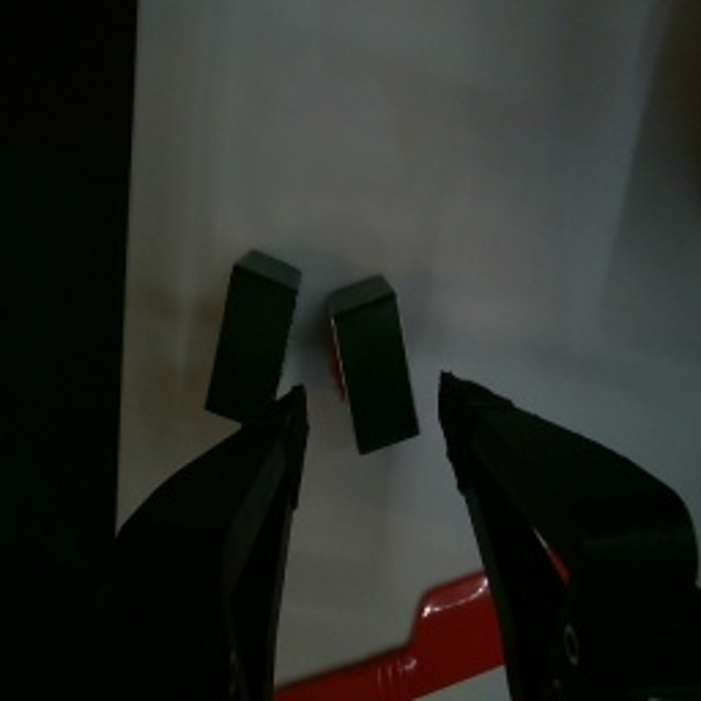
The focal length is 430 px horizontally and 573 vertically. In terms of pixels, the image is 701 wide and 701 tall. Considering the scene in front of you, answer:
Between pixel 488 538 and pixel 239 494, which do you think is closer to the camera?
pixel 239 494

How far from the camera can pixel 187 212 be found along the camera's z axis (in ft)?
0.498

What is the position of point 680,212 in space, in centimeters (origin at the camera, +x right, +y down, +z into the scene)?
(12.8, -4.1, 16.6)

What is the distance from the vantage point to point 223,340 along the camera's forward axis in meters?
0.132

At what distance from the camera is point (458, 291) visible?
0.542 ft

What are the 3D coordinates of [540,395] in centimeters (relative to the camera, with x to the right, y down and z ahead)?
(7.8, 1.4, 17.7)

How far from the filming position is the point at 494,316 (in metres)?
0.168

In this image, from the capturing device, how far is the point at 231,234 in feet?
0.506

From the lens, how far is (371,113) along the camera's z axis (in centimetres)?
15.0

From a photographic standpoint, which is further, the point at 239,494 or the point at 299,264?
the point at 299,264

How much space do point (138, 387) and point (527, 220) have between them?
0.512 ft

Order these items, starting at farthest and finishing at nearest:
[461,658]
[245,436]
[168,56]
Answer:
[461,658]
[168,56]
[245,436]

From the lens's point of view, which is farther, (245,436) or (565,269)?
(565,269)

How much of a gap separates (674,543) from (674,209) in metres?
0.136

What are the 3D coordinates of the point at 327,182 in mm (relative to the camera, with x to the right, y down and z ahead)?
(-9, -45, 153)

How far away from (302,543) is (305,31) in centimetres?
14.8

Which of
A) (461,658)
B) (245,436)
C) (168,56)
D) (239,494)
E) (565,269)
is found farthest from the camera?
(461,658)

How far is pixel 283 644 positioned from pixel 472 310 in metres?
0.138

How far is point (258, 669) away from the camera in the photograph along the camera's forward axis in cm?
9.8

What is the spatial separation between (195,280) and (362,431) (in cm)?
7.4

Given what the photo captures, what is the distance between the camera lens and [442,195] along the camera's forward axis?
0.517 feet

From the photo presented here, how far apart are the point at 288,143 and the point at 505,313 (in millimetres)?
95

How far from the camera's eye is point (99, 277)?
155mm
